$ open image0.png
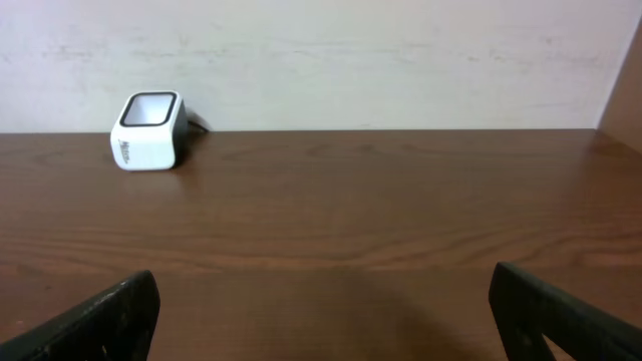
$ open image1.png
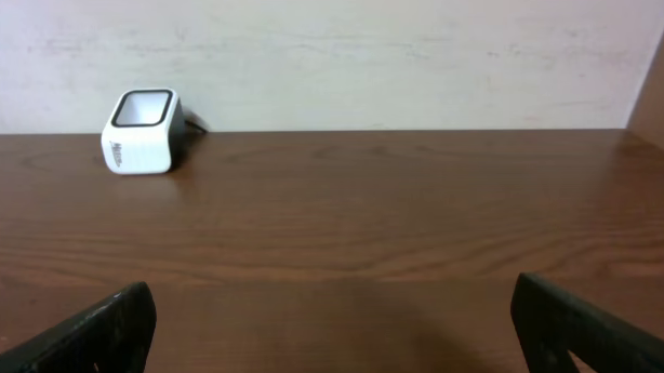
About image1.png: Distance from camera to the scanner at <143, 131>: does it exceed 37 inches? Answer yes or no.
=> No.
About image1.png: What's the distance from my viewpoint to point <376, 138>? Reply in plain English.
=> The z-distance from the camera to point <376, 138> is 22.7 inches.
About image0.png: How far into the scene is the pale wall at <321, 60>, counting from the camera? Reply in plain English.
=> From where the picture was taken, the pale wall at <321, 60> is about 21.5 inches away.
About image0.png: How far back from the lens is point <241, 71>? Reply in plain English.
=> Seen from the camera, point <241, 71> lies at a depth of 21.8 inches.
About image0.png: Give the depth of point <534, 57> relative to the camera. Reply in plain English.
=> The depth of point <534, 57> is 21.5 inches.
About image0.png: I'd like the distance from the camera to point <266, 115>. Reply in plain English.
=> Relative to the camera, point <266, 115> sits at a depth of 23.4 inches.
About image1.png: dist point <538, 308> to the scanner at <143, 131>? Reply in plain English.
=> The direct distance between point <538, 308> and the scanner at <143, 131> works out to 19.1 inches.
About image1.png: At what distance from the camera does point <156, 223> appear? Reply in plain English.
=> Measured from the camera, point <156, 223> is 15.3 inches away.
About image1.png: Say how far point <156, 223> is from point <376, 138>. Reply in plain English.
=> The Euclidean distance from point <156, 223> to point <376, 138> measures 13.8 inches.
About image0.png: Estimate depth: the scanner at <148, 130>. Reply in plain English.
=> Measured from the camera, the scanner at <148, 130> is 18.0 inches away.
